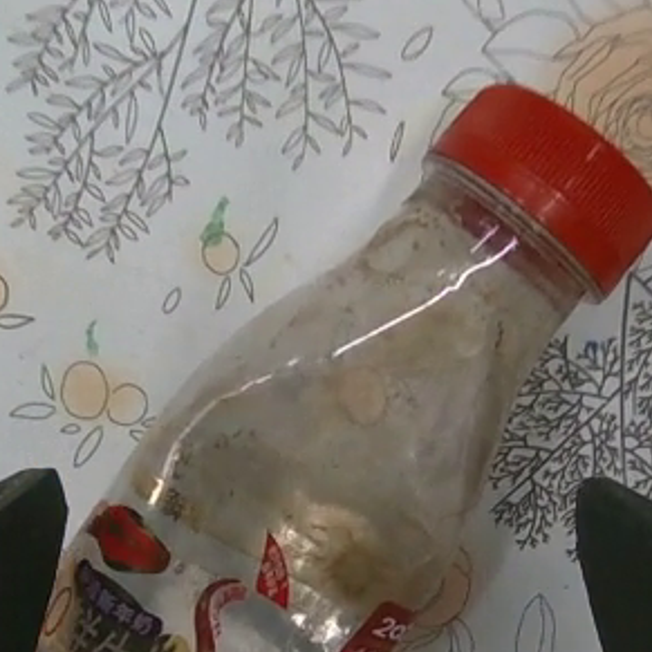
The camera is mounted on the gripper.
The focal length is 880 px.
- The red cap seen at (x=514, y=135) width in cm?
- I'd say 1.6 cm.
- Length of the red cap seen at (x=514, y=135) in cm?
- 3.7 cm, roughly.
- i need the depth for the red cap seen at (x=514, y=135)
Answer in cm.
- It's roughly 13.8 cm from the lens.
